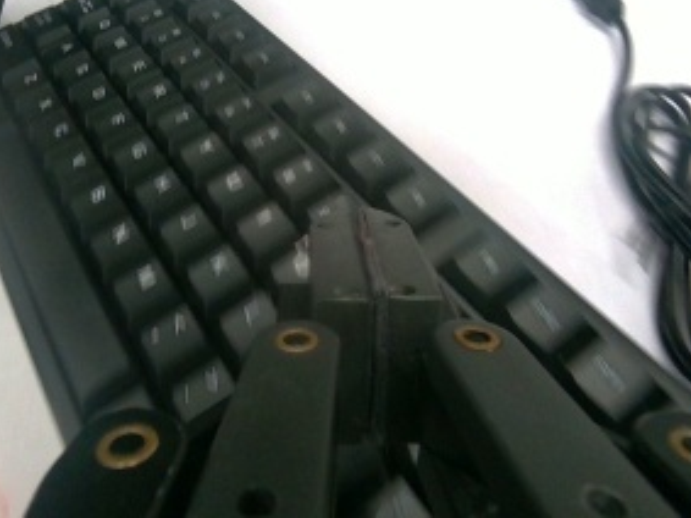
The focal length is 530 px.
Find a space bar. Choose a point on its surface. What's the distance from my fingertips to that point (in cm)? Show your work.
Where the fingertips would meet: at (348, 254), depth ≈ 11.2 cm
Space bar: at (94, 362), depth ≈ 13.7 cm
Ahead = object depth - fingertip depth = 13.7 - 11.2 = 2.5 cm
Right of the fingertips ≈ -6.4 cm
Down from the fingertips ≈ 3.0 cm
Distance = √(ahead² + right² + down²) = √(2.5² + (-6.4)² + 3.0²) = 7.5 cm
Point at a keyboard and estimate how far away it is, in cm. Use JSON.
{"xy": [162, 145], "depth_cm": 18.5}
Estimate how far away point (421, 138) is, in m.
0.201
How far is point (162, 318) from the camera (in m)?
0.142
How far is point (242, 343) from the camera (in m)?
0.135
